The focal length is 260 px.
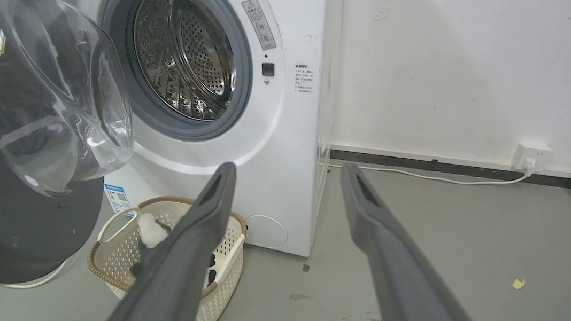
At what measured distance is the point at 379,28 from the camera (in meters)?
0.824

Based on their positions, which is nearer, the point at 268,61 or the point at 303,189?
the point at 268,61

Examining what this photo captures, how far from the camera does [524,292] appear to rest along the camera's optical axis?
0.600 meters

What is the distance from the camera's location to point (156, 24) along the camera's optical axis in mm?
642

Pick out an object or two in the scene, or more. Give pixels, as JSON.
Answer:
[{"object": "door", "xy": [4, 233]}]

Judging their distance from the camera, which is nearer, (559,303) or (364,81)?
(559,303)

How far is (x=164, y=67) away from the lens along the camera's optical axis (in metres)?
0.700

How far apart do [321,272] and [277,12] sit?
0.580m

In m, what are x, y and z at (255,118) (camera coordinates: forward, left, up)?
(0.512, 0.058, 0.083)

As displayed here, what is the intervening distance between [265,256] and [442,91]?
0.775 metres

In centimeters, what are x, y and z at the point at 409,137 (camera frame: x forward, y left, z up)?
(97.3, -46.0, 8.6)

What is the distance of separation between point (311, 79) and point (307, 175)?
7.54 inches

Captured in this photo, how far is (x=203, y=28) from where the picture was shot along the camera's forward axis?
78.4 centimetres

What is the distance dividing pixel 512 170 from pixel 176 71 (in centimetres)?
118.4

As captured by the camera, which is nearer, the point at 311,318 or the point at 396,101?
the point at 311,318

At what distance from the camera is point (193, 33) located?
2.592 feet

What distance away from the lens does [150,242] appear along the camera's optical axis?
57.8 cm

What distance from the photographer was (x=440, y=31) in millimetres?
786
